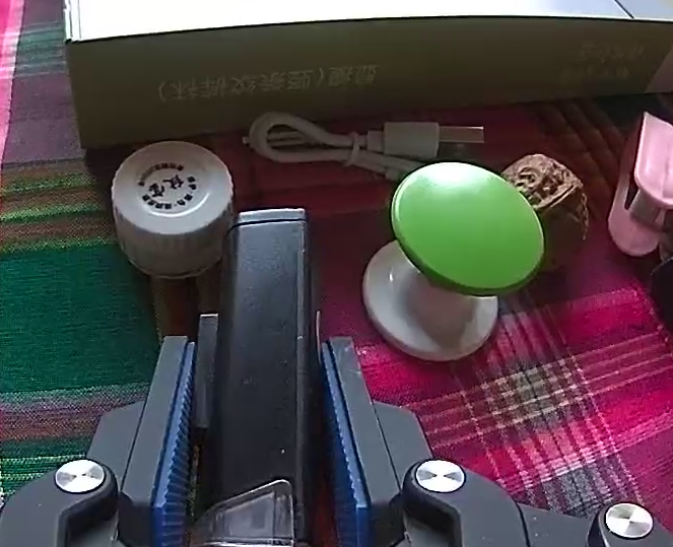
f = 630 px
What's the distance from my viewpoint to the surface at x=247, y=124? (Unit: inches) Approximately 6.5 in.
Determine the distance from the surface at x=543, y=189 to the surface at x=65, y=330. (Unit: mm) Looks like 117 mm.
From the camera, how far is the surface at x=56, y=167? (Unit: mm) Somewhere near 151 mm.
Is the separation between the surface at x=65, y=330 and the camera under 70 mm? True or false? False.
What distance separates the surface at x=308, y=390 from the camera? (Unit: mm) 108 mm from the camera.
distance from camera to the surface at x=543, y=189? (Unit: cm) Depth: 14.7 cm.
